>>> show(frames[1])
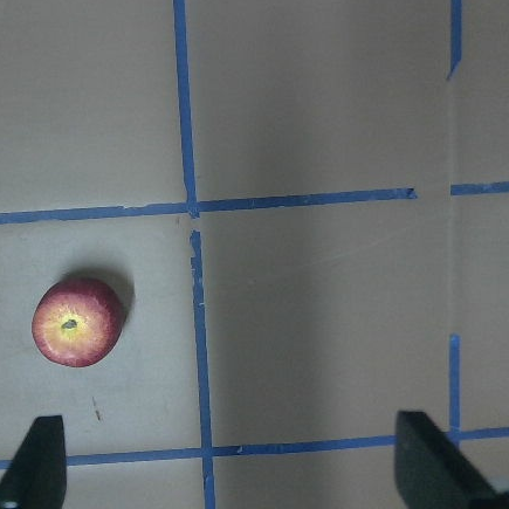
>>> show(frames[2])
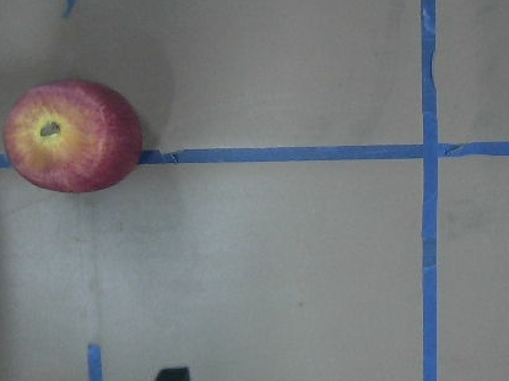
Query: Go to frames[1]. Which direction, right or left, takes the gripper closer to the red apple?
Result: left
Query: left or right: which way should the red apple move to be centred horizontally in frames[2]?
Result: right
